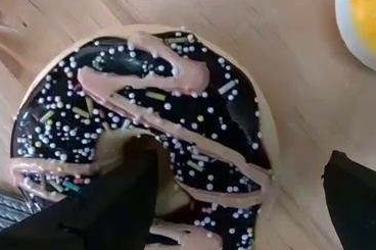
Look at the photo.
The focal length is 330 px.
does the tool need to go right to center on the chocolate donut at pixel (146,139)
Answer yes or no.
no

